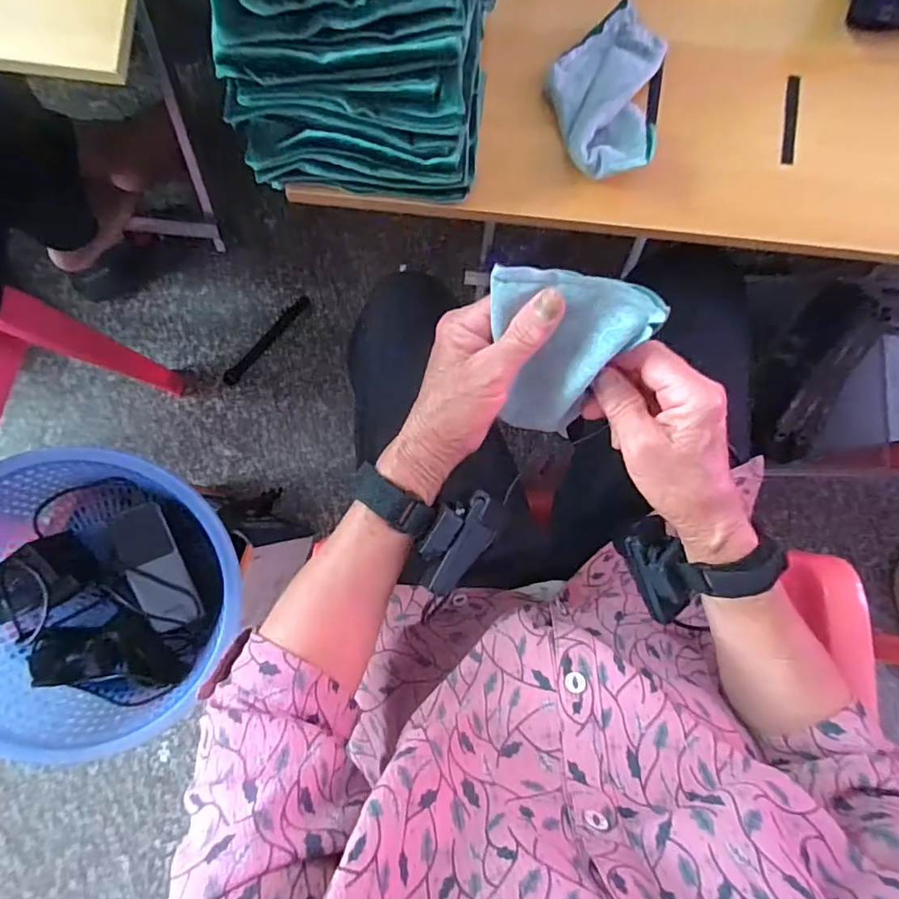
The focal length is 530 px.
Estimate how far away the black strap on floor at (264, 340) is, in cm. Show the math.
Opposite edges: (309, 297), (223, 386)
True size ~ 21.5 cm
Size in the image = sqrt((309 - 223)**2 + (386 - 297)**2) = 124 px
Depth = focal length * true size / size in the image = 530 * 21.5 / 124 = 91.9 cm
